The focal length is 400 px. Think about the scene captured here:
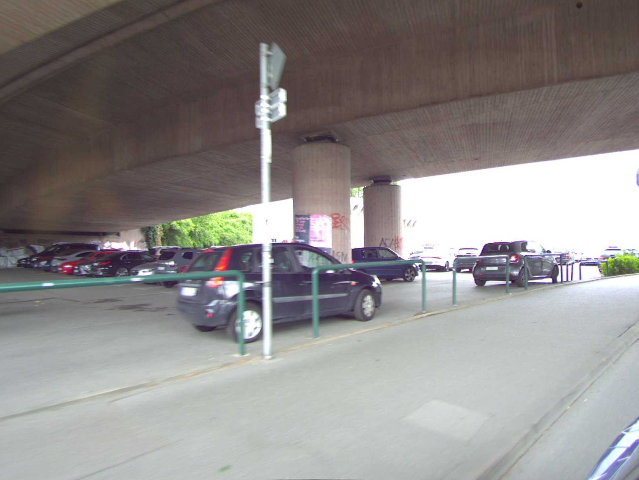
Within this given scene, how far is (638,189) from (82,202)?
2577 inches

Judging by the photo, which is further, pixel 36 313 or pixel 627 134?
pixel 627 134

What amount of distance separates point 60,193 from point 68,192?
0.58 metres

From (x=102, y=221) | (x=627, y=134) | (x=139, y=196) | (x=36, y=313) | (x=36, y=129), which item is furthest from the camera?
(x=102, y=221)

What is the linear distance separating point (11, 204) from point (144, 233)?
66.3 feet

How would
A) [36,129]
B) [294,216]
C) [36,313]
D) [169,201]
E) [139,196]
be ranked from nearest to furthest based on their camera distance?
[36,313]
[294,216]
[36,129]
[139,196]
[169,201]

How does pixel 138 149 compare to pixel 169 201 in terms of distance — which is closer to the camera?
pixel 138 149

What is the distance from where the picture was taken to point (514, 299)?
9411 millimetres

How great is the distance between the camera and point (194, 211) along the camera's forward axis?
28028 millimetres

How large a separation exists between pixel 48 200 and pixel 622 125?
89.5ft

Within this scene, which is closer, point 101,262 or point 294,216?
point 294,216

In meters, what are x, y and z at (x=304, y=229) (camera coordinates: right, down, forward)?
(-0.48, -0.31, 12.62)

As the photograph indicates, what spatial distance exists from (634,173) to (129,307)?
66148 mm

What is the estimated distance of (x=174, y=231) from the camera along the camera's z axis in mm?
52121

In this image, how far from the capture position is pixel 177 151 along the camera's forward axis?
1499cm

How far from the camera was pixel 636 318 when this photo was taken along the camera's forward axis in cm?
712

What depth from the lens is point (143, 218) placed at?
3072cm

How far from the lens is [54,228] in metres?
37.2

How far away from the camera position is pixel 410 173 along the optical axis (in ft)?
63.2

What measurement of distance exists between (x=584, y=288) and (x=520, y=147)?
6.49 m

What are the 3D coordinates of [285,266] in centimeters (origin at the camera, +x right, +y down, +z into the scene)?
(-55, 42, 648)

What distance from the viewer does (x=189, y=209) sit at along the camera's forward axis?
27.2 meters

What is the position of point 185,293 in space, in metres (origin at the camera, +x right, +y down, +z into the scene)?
(-2.08, 0.79, 6.12)
